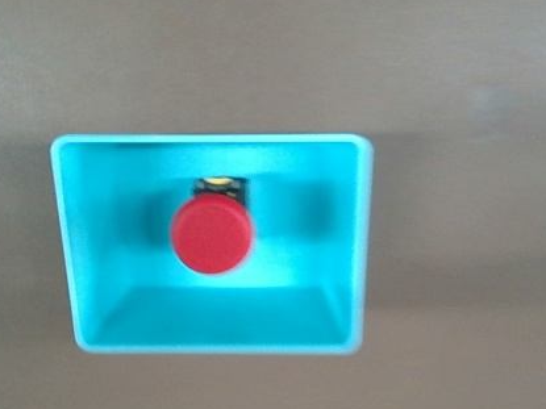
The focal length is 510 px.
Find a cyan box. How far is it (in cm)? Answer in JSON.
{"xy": [292, 297], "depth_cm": 30.8}
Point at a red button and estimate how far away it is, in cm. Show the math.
Position in the image: (211, 228)
Endpoints: (171, 233), (253, 233)
Apparent size = 253 - 171 = 82 px
Actual size ~ 3.6 cm
Depth = focal length * actual size / apparent size = 510 * 3.6 / 82 = 22.4 cm
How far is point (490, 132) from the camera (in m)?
0.287
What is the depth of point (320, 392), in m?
0.340
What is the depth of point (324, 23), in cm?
27.0
